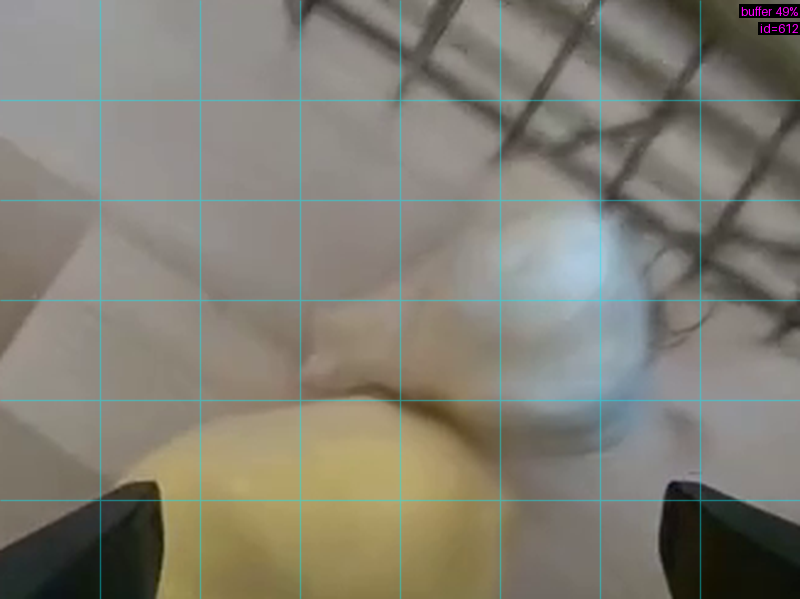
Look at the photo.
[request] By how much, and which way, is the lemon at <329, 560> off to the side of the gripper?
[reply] Close to 1.3 centimetres left.
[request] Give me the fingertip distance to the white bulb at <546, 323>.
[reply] Estimated at 4.2 centimetres.
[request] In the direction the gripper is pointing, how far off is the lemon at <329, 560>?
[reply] 0.6 centimetres forward.
